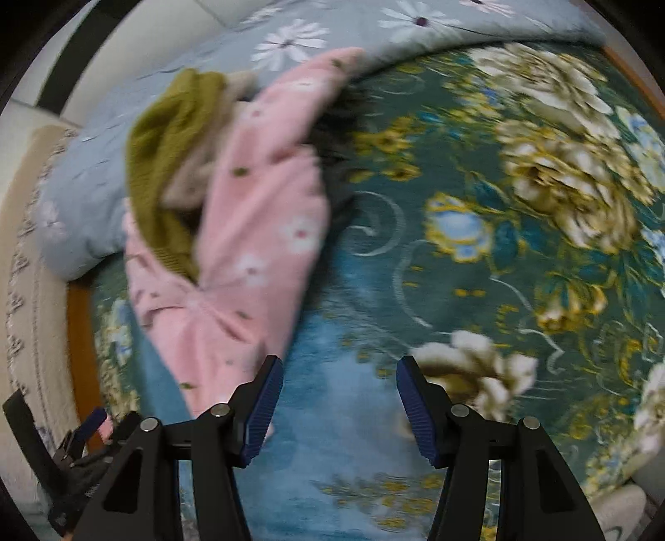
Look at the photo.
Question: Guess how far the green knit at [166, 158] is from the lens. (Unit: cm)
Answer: about 21.7 centimeters

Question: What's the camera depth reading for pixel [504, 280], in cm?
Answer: about 23.2 centimeters

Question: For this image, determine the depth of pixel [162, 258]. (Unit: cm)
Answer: about 29.4 centimeters

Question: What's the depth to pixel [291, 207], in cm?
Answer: about 23.3 centimeters

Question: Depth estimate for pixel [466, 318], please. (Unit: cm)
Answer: about 24.6 centimeters

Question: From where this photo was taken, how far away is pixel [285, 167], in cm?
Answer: about 22.5 centimeters

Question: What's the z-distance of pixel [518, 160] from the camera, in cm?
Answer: about 23.0 centimeters

